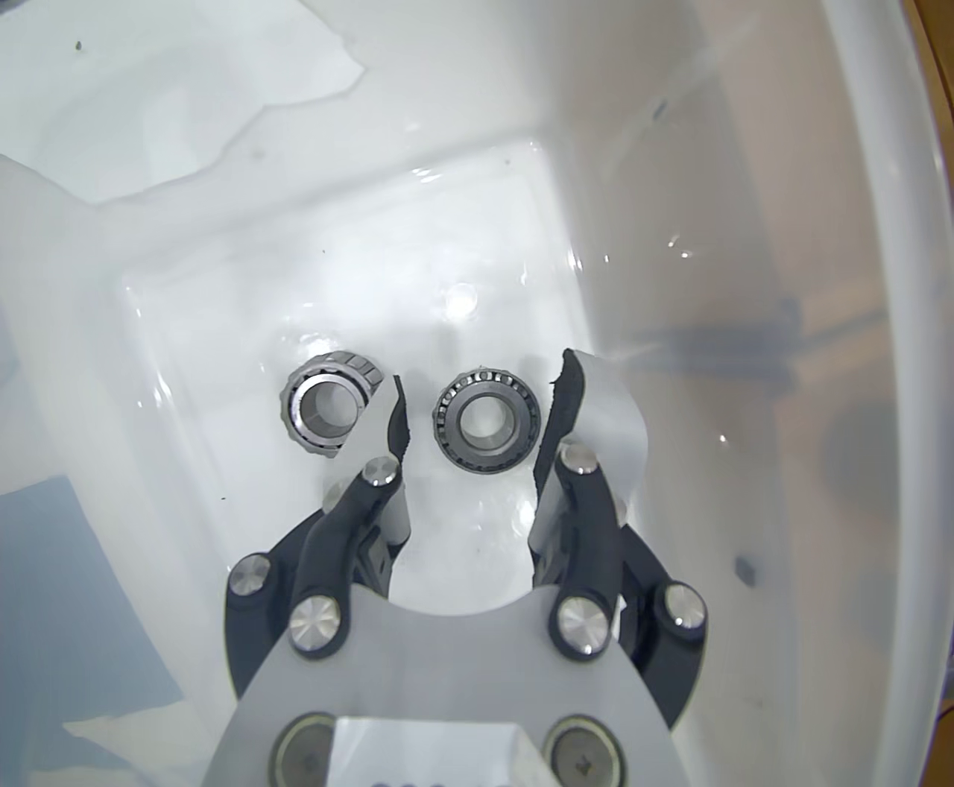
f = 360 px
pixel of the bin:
(x=746, y=224)
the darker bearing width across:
3.9 centimeters
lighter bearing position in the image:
(x=329, y=406)
